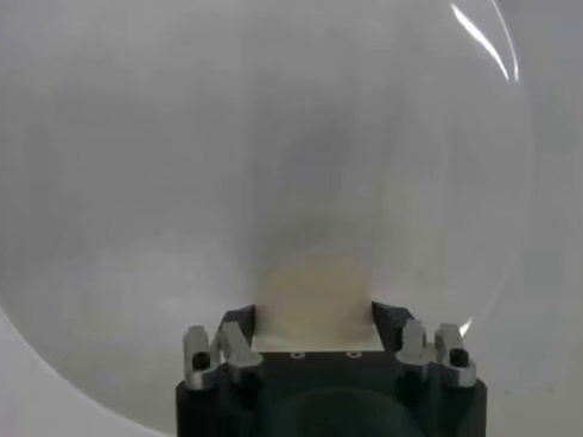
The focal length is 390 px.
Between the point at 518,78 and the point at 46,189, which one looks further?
the point at 518,78

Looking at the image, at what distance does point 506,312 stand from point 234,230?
0.676ft

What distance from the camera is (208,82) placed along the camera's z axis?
0.704 ft

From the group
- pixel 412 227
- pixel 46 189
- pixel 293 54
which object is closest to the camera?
pixel 46 189

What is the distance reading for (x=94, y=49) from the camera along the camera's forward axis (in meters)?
0.198

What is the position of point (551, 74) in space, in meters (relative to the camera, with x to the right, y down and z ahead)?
(0.180, -0.100, 0.266)

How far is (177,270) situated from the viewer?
0.224 metres

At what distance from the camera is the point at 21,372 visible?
21.7 cm

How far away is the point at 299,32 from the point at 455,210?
14.5 cm

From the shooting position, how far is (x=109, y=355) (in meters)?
0.219

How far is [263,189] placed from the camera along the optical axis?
0.752 feet

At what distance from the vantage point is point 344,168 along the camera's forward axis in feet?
0.780

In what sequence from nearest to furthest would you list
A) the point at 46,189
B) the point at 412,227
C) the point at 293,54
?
the point at 46,189, the point at 293,54, the point at 412,227

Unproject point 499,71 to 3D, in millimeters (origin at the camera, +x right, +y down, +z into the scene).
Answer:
(124, -87, 231)

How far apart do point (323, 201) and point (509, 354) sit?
0.190 meters

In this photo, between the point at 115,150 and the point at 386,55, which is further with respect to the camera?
the point at 386,55

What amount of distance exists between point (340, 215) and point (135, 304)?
0.425 ft

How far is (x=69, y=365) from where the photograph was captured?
0.214 meters

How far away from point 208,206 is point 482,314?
20.1cm

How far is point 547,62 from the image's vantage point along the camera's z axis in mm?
265

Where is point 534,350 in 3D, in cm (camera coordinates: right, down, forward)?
(18.7, 10.2, 29.3)

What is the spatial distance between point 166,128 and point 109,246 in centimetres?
7.1

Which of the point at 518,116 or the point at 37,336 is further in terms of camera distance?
the point at 518,116
